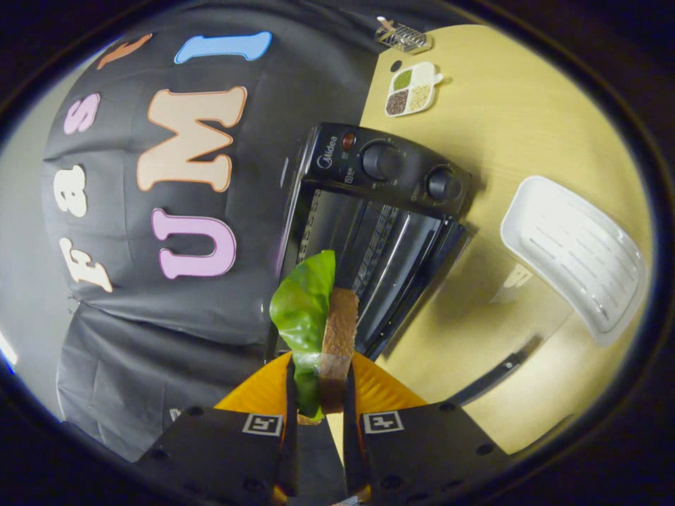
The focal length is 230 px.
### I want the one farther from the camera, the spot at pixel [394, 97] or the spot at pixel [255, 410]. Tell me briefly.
That would be the spot at pixel [394, 97].

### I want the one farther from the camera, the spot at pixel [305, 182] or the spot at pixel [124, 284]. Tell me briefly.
That would be the spot at pixel [124, 284].

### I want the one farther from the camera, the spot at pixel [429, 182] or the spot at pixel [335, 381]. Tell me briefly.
That would be the spot at pixel [429, 182].

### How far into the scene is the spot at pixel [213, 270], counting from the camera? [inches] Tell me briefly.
29.4 inches from the camera.

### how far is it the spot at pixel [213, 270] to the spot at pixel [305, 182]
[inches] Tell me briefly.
Looks like 28.8 inches.

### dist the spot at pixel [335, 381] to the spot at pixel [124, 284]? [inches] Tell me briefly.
41.9 inches

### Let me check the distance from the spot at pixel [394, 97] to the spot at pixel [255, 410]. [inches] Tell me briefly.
They're about 22.7 inches apart.

